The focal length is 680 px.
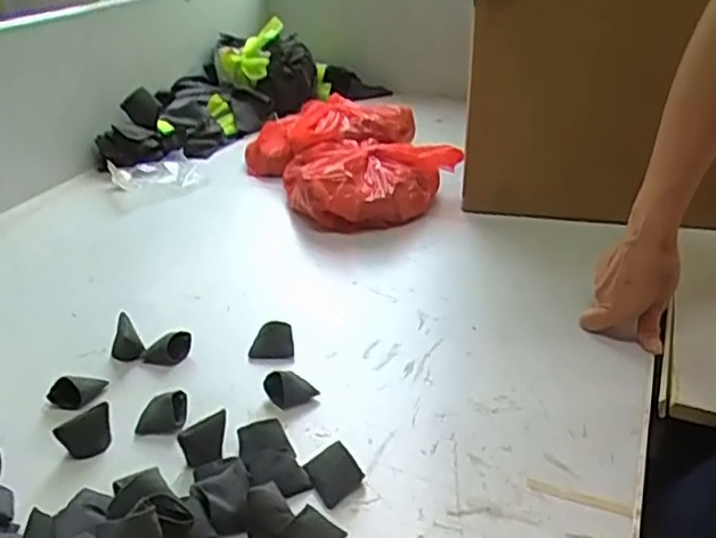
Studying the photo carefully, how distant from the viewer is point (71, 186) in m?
1.02

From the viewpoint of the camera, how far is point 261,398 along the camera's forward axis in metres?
0.61

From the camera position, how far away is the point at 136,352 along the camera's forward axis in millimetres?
663

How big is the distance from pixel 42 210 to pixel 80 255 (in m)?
0.15

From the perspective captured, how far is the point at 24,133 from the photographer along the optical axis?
1.06m

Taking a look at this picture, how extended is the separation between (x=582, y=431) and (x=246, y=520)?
28.2 centimetres

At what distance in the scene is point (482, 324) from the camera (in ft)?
2.29

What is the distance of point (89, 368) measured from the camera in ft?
2.18

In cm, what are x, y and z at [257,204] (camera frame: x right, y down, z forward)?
(-14.7, -9.4, 99.0)

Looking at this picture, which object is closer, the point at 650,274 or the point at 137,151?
the point at 650,274

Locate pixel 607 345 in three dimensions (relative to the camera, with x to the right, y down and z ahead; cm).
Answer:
(24.7, 7.6, 67.7)

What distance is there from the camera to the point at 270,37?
1.26m

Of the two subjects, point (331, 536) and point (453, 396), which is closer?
point (331, 536)

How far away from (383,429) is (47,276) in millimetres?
460

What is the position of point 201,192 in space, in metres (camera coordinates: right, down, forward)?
(-0.235, -0.115, 1.022)

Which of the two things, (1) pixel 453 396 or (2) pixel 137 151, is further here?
(2) pixel 137 151

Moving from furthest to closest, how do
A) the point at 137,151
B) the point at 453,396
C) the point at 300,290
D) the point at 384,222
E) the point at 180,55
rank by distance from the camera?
1. the point at 180,55
2. the point at 137,151
3. the point at 384,222
4. the point at 300,290
5. the point at 453,396

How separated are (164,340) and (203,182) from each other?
0.44 metres

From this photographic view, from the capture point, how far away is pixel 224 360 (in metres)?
0.66

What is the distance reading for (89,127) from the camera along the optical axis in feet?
3.52

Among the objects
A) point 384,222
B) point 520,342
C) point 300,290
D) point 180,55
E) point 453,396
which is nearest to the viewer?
point 453,396

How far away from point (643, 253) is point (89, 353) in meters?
0.55

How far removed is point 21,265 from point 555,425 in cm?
62.6
